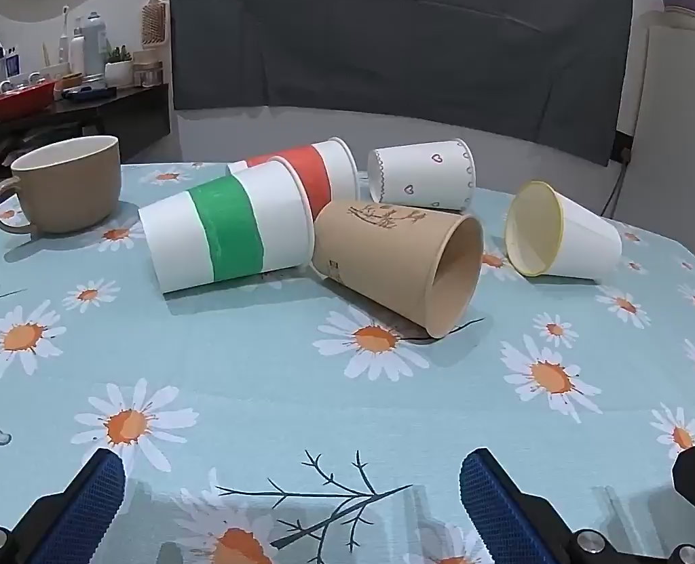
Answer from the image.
Prompt: whats closer to the camera the brown kraft cup located at (403,260) or the brown ceramic mug located at (66,183)
Response: The brown kraft cup

Prompt: Check whether the white yellow-rimmed cup located at (562,230) lies at a greater depth than the green-banded cup located at (227,230).
Response: Yes

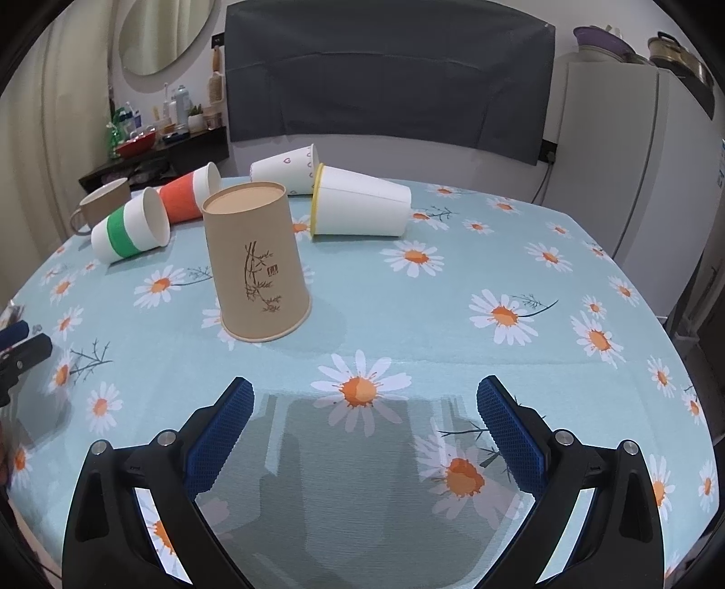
Prompt: whats closer to the camera the point at (427,393) or the point at (322,518)
Response: The point at (322,518)

Prompt: Check whether the brown paper cup located at (256,263) lies at a greater depth than the point at (588,304).
Response: No

